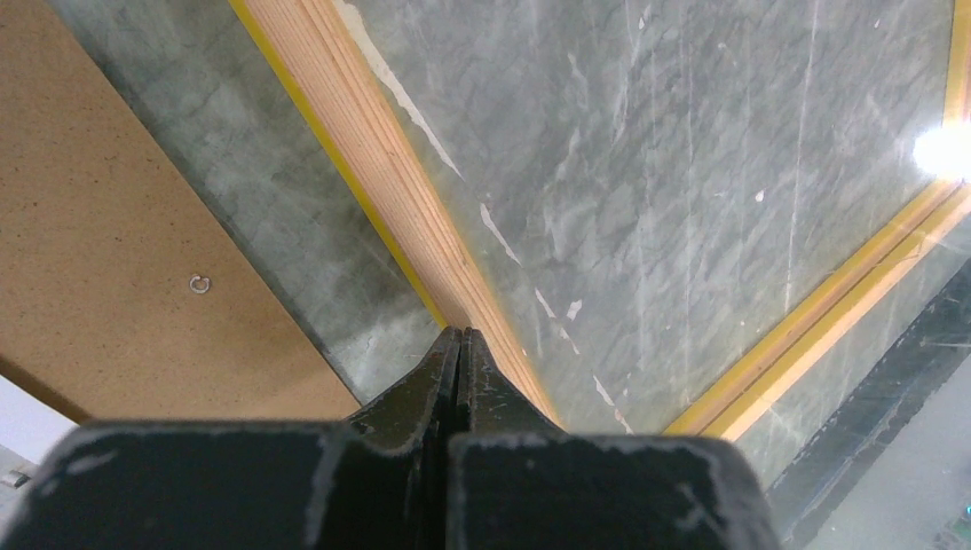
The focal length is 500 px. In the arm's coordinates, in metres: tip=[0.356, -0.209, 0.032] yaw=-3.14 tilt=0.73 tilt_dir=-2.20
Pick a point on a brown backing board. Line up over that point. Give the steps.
Brown backing board: pixel (126, 348)
Going straight down, the gripper lands at: (442, 317)
Gap right in the image ≈ -0.085 m
Gap up in the image ≈ 0.007 m (measured parallel to the ground, though from here the point appears below the landing spot)
Image right, in the arm's axes = (cos(yaw), sin(yaw)) = (cos(-3.14), sin(-3.14)) = (-1.000, -0.002)
Image up, in the arm's axes = (-sin(yaw), cos(yaw)) = (0.002, -1.000)
Move = gap right · image right + gap up · image up = -0.085 · (-1.000, -0.002) + 0.007 · (0.002, -1.000) = (0.085, -0.007) m
New position = tip + move = (0.356, -0.209) + (0.085, -0.007) = (0.441, -0.216) m
Distance to move = √(0.085² + (-0.007)²) = 0.085 m
Lined up to begin with (within 0.02 m)? 0.085 ≥ 0.02, so no
